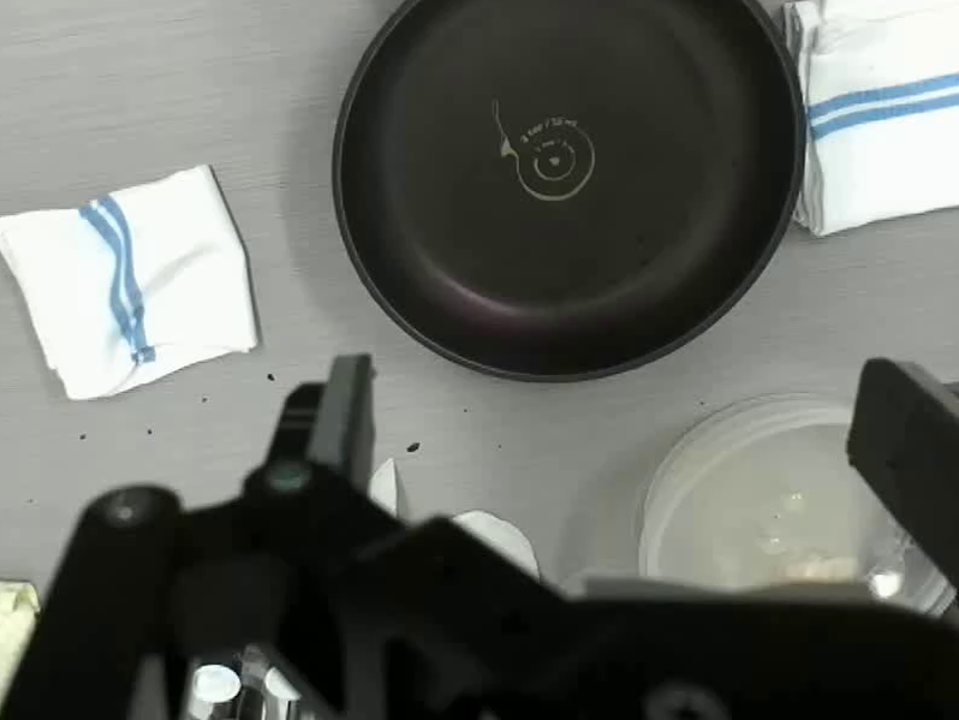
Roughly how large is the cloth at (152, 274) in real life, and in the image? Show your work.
Actual span ≈ 17.3 cm
Edge pixels: (30, 314), (241, 245)
Apparent span = √((241 − 30)² + (314 − 245)²) = 222 px
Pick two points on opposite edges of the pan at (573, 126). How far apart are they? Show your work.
Actual span ≈ 29.6 cm
Edge pixels: (344, 101), (802, 157)
Apparent span = √((802 − 344)² + (157 − 101)²) = 461 px
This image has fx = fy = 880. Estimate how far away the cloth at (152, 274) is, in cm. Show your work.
Distance = focal length × actual span / apparent span = 880 × 17.3 / 222 = 68.6 cm
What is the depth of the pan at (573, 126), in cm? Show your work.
Distance = focal length × actual span / apparent span = 880 × 29.6 / 461 = 56.5 cm
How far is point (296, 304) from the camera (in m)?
0.675
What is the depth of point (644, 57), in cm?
60.0
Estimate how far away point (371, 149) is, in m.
0.617
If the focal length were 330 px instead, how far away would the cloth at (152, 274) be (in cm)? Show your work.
Distance = focal length × actual span / apparent span = 330 × 17.3 / 222 = 25.7 cm
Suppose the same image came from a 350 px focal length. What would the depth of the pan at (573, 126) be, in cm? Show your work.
Distance = focal length × actual span / apparent span = 350 × 29.6 / 461 = 22.5 cm
